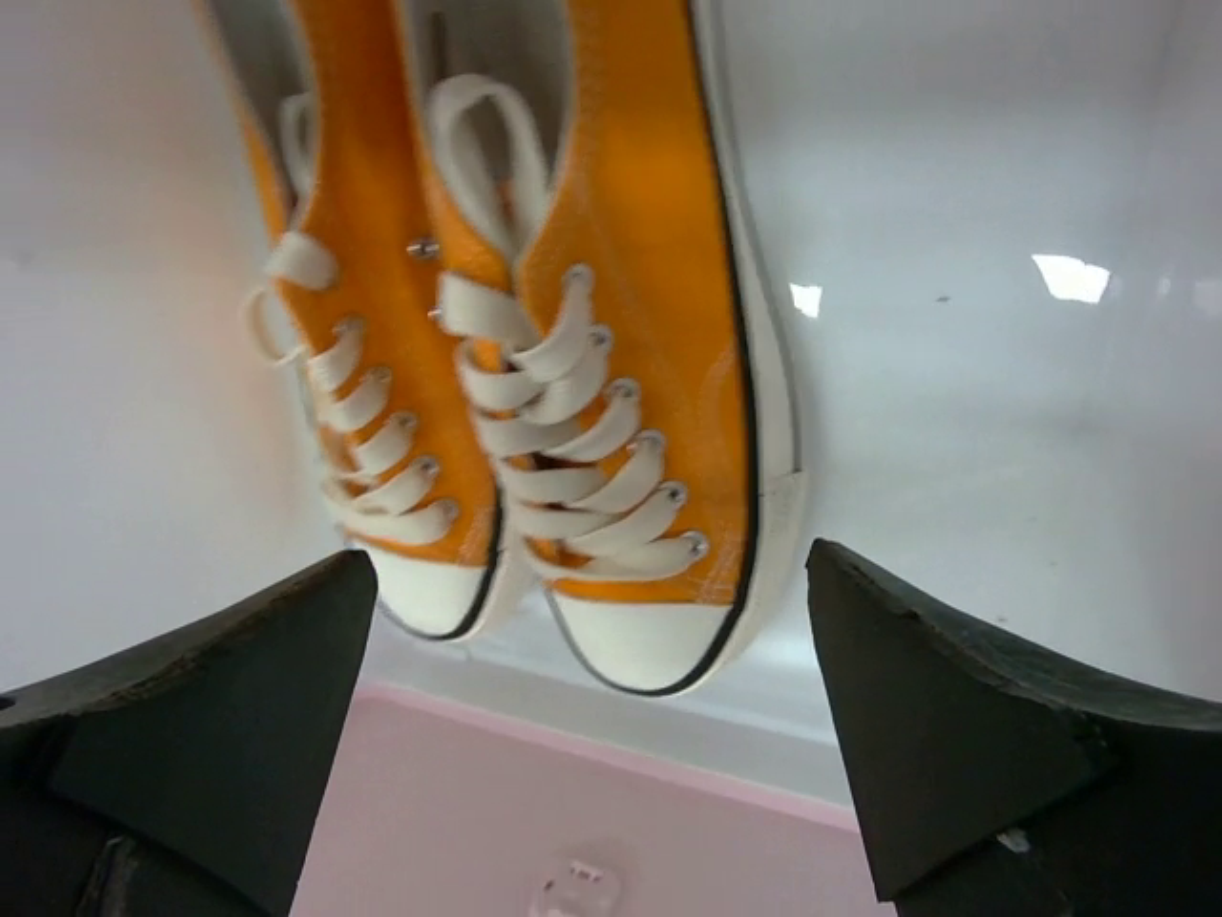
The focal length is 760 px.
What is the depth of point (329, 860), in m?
0.25
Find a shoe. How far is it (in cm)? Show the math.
Pixel: (621, 358)
Endpoints: (459, 366), (762, 293)
Apparent size = √((762 - 459)² + (366 - 293)²) = 312 px
Real size ≈ 7.3 cm
Distance from the camera = focal length × real size / apparent size = 760 × 7.3 / 312 = 17.8 cm
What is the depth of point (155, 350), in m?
0.23
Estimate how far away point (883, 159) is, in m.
0.18
